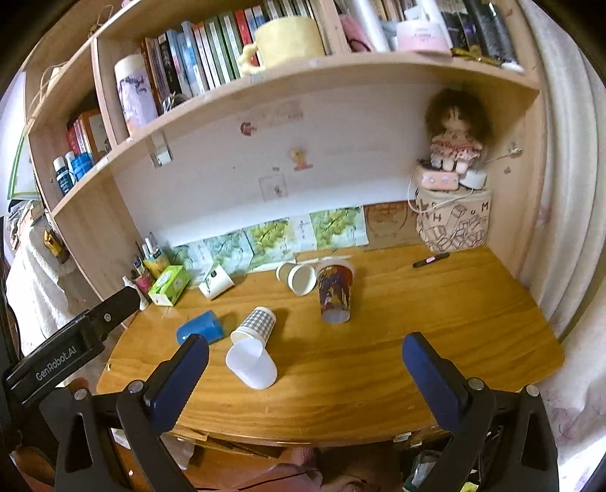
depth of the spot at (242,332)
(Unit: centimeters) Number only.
40.8
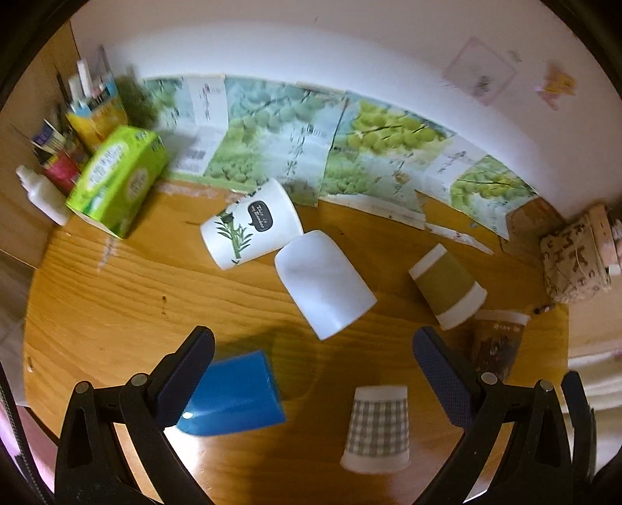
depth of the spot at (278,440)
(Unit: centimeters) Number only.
19.4
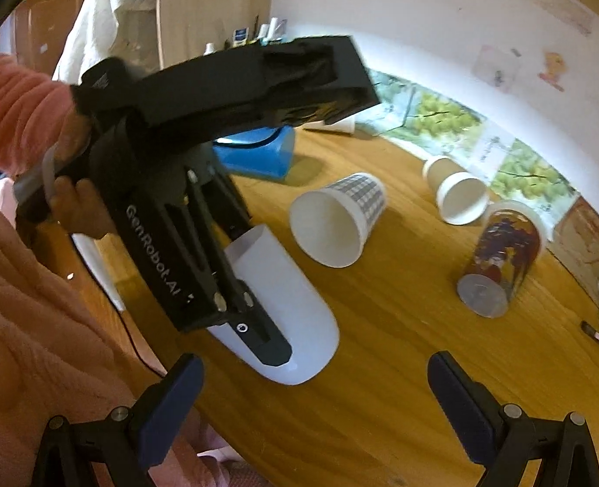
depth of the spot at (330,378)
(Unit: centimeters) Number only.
18.0
